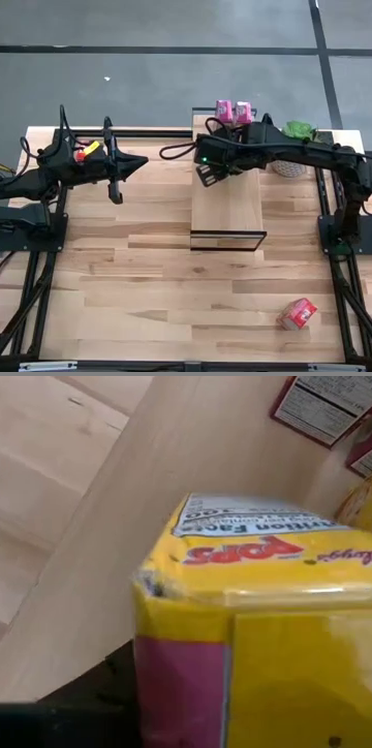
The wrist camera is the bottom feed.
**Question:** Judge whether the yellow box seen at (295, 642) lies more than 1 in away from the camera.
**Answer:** yep

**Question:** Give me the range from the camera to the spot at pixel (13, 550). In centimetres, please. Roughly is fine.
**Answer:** ~33 cm

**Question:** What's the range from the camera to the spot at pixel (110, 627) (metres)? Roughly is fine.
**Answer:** ~0.19 m

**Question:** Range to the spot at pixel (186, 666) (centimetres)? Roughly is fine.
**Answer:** ~5 cm

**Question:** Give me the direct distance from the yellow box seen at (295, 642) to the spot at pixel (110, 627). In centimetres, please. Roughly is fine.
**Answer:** ~15 cm

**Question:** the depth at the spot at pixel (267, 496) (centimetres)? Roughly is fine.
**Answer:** ~19 cm

